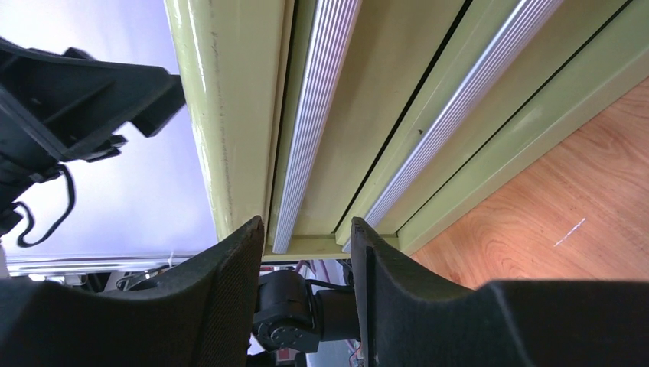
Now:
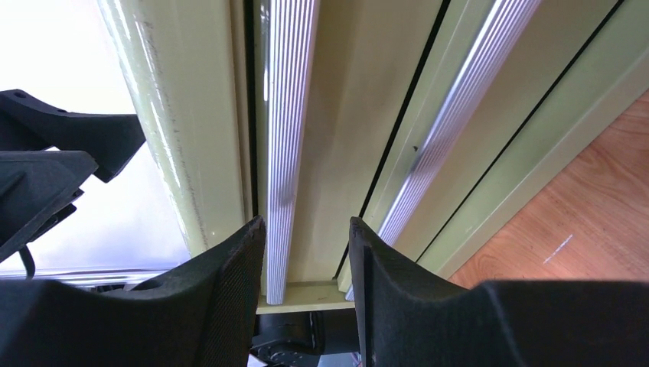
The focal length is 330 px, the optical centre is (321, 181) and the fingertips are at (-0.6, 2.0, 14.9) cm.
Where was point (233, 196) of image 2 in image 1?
[261, 162]
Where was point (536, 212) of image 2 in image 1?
[547, 197]
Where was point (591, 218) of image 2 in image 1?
[605, 202]
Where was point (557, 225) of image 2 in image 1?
[569, 210]
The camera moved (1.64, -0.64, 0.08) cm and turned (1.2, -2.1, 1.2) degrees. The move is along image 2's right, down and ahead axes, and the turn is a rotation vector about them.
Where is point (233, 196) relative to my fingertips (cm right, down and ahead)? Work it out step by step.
Match in image 1: (261, 162)
Lens distortion: small
With the camera's turn undone = (261, 162) rotated by (-1.2, 2.1, -1.2) degrees = (273, 170)
Shift in x = 273 - 233 = 40 px
Pixels from centre = 273 - 321 = -48 px
Depth = (focal length · move right - pixels from centre · move ahead) / shift = (330 · 1.64 - (-48) · 0.08) / 40 = (541.2 - (-3.84)) / 40 = 545.04 / 40 = 13.6 cm
Right of the camera = (x - centre x) · depth / focal length = (233 - 321) · 13.6 / 330 = -3.6 cm
Down from the camera = (y - centre y) · depth / focal length = (196 - 181) · 13.6 / 330 = 0.6 cm
From the fingertips = (right, down, depth) - fingertips = (-3.6, 0.6, 13.6) - (-0.6, 2.0, 14.9) = (-3.0, -1.4, -1.3) cm
Between the fingers? no
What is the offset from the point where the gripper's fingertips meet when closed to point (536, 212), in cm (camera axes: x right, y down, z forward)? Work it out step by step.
Match in image 1: (547, 197)
Lens distortion: small
With the camera's turn undone = (547, 197) rotated by (-1.2, 2.1, -1.2) degrees = (566, 199)
Shift in x = 566 - 536 = 30 px
Pixels from centre = 566 - 321 = 245 px
Depth = (focal length · move right - pixels from centre · move ahead) / shift = (330 · 1.64 - 245 · 0.08) / 30 = (541.2 - 19.6) / 30 = 521.6 / 30 = 17.4 cm
Right of the camera ≈ 11.5 cm
Down from the camera ≈ 1.7 cm
From the fingertips = (right, down, depth) - fingertips = (11.5, 1.7, 17.4) - (-0.6, 2.0, 14.9) = (12.1, -0.3, 2.5) cm
Between the fingers? no
